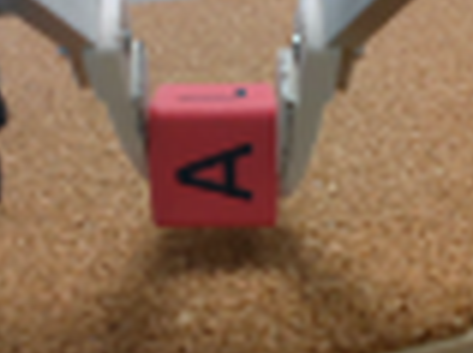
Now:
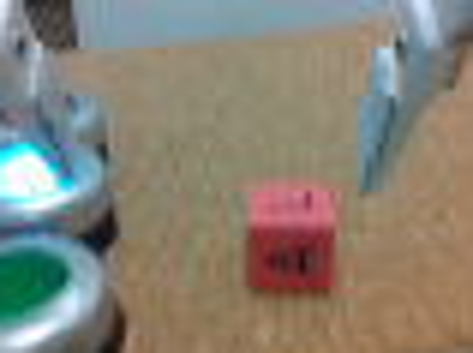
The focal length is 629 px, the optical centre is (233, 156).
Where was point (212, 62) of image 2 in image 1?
[152, 21]
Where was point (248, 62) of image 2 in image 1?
[194, 19]
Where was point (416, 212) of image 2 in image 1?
[398, 155]
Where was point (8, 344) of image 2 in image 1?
out of view
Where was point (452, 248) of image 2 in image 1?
[449, 193]
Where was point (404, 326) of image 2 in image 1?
[389, 294]
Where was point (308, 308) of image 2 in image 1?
[251, 278]
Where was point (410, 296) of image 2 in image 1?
[395, 255]
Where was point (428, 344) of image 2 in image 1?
[425, 317]
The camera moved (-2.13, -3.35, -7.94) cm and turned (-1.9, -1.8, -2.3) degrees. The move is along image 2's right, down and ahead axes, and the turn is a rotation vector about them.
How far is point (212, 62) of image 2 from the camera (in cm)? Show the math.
Match in image 1: (152, 21)
Lens distortion: small
With the camera's turn undone = (152, 21) rotated by (1.9, 1.8, 2.3) degrees = (177, -3)
Disparity in y = -3 - 62 = -65 px
Pixels from centre = -3 - 156 = -159 px
Depth = (focal length * move down - pixels from centre * move ahead) / disparity = (629 * (-3.35) - (-159) * (-7.94)) / (-65) = (-2107.15 - 1262.46) / (-65) = -3369.61 / (-65) = 51.8 cm
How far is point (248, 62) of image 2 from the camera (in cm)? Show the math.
Match in image 1: (194, 19)
Lens distortion: small
With the camera's turn undone = (194, 19) rotated by (1.9, 1.8, 2.3) degrees = (220, -4)
Disparity in y = -4 - 62 = -66 px
Pixels from centre = -4 - 156 = -160 px
Depth = (focal length * move down - pixels from centre * move ahead) / disparity = (629 * (-3.35) - (-160) * (-7.94)) / (-66) = (-2107.15 - 1270.4) / (-66) = -3377.55 / (-66) = 51.2 cm
